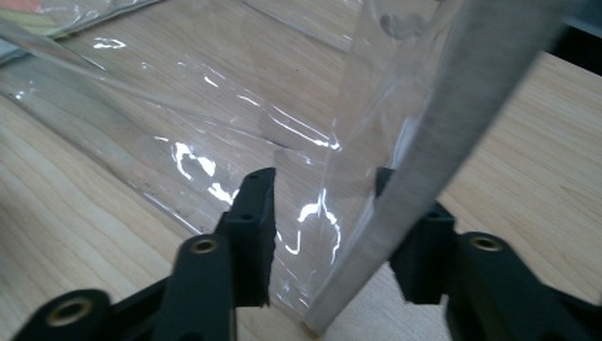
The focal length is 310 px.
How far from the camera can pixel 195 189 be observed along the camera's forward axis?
6.50 inches

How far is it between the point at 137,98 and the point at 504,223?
23.9 centimetres

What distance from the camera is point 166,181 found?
0.543 ft

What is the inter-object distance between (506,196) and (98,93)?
0.268m

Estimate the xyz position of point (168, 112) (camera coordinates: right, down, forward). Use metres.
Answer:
(-0.084, -0.036, 0.195)

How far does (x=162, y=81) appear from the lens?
213 millimetres

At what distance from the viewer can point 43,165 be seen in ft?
0.527

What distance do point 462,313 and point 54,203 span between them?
0.577 feet

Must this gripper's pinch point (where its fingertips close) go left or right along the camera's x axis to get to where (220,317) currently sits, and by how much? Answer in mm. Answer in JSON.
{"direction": "left", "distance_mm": 21}

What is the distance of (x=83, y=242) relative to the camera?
5.51 inches

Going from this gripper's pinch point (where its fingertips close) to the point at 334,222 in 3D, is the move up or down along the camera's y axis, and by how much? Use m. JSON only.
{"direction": "down", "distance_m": 0.021}

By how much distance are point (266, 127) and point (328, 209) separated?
69mm

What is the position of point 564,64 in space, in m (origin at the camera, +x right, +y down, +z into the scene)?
(0.268, -0.108, 0.312)

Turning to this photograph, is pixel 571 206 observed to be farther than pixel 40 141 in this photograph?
Yes

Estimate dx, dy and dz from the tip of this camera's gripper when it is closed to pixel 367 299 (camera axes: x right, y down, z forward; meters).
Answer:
(0.022, 0.052, 0.028)

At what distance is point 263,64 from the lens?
0.791 ft

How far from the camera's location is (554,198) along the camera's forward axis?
0.198 meters

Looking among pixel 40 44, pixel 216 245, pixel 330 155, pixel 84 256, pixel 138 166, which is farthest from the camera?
pixel 40 44

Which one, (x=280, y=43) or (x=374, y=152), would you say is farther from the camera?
(x=280, y=43)

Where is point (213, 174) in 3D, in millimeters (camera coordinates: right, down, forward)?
(-48, 2, 173)

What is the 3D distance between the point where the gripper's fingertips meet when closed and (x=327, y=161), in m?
0.079

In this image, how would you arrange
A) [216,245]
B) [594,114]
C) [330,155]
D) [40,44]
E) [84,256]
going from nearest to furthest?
[216,245]
[84,256]
[330,155]
[40,44]
[594,114]

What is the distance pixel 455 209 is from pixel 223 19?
0.242 m

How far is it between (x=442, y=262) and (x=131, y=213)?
140 mm

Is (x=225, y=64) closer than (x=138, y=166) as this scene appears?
No

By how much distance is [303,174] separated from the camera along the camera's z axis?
0.182 metres

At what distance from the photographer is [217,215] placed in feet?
0.515
